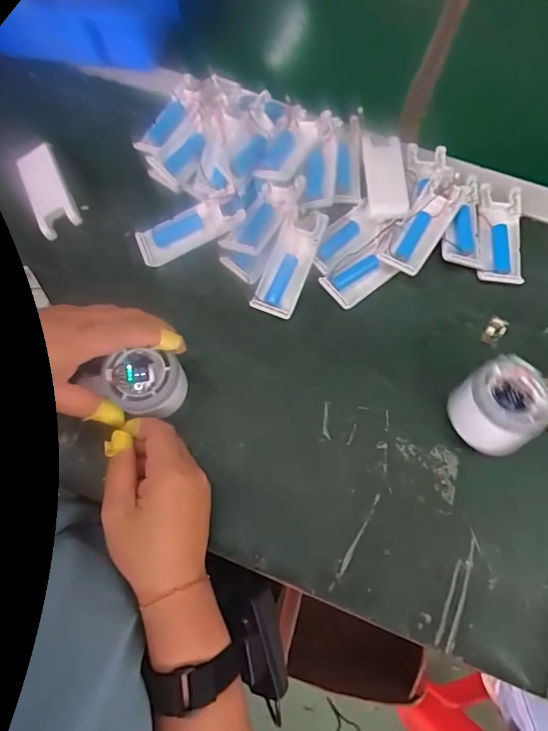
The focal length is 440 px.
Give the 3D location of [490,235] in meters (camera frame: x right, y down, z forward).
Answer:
(0.212, -0.127, 0.432)

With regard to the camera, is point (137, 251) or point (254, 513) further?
point (137, 251)

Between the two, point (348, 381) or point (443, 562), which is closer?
point (443, 562)

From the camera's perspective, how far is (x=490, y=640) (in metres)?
0.322

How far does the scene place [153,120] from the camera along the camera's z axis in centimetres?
48.9

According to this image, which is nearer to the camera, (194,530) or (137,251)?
(194,530)

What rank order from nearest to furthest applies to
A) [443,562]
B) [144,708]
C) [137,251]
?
[144,708] → [443,562] → [137,251]

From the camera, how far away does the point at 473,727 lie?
739 mm

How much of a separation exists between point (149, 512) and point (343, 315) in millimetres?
241

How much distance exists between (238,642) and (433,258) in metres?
0.360

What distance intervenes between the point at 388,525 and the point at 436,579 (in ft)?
0.166

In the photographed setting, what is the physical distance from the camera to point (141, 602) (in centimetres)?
28.9

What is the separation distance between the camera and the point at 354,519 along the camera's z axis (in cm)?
35.5

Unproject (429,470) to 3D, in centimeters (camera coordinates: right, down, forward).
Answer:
(13.0, 8.8, 36.8)

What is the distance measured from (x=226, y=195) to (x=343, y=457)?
0.872 feet

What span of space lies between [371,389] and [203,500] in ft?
0.563

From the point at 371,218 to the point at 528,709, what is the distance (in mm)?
565

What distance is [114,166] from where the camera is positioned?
0.507 m

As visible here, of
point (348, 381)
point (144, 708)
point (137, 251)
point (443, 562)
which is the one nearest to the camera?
point (144, 708)

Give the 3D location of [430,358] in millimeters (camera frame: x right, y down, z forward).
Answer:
(142, -7, 400)

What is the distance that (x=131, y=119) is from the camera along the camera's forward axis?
498 millimetres

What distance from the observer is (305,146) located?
44.7 cm

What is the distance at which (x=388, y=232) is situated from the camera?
43.0 cm
